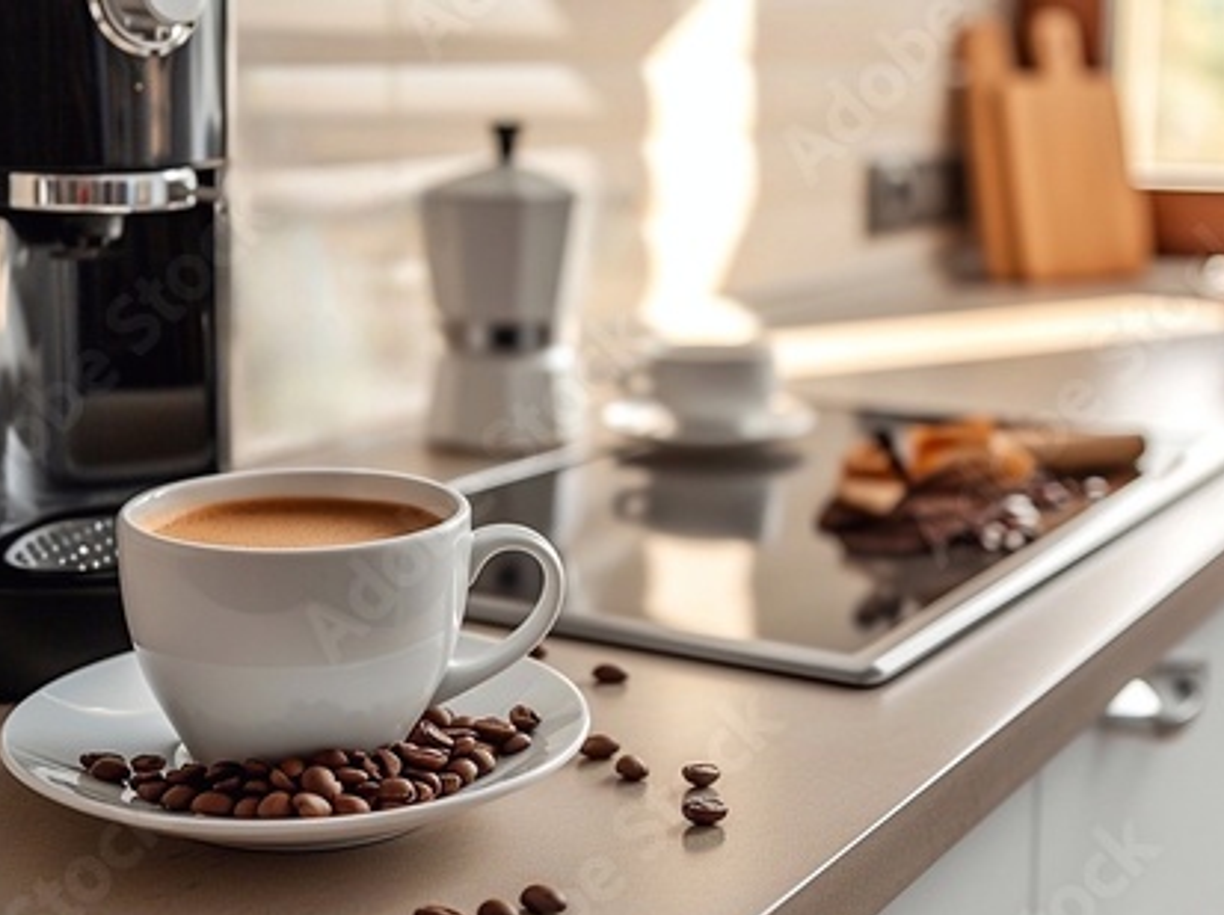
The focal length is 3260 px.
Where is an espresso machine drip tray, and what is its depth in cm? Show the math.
Pixel: (66, 549)
Endpoints: (4, 555), (117, 543)
Apparent size = sqrt((117 - 4)^2 + (555 - 543)^2) = 114 px
Physical size: about 3.8 cm
Distance = focal length * physical size / apparent size = 3260 * 3.8 / 114 = 108.7 cm
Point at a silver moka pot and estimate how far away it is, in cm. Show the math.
Pixel: (502, 309)
Endpoints: (496, 125), (508, 451)
Apparent size = sqrt((508 - 496)^2 + (451 - 125)^2) = 326 px
Physical size: about 15.2 cm
Distance = focal length * physical size / apparent size = 3260 * 15.2 / 326 = 152.0 cm
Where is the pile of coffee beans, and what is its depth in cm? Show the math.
Pixel: (330, 771)
Endpoints: (93, 777), (531, 741)
Apparent size = sqrt((531 - 93)^2 + (777 - 741)^2) = 439 px
Physical size: about 13.1 cm
Distance = focal length * physical size / apparent size = 3260 * 13.1 / 439 = 97.3 cm
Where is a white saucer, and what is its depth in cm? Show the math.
Pixel: (143, 729)
Endpoints: (1, 753), (576, 747)
Apparent size = sqrt((576 - 1)^2 + (753 - 747)^2) = 575 px
Physical size: about 18.0 cm
Distance = focal length * physical size / apparent size = 3260 * 18.0 / 575 = 102.1 cm
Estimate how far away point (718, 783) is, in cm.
103.0
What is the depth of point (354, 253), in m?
1.561
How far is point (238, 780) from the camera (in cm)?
97.2
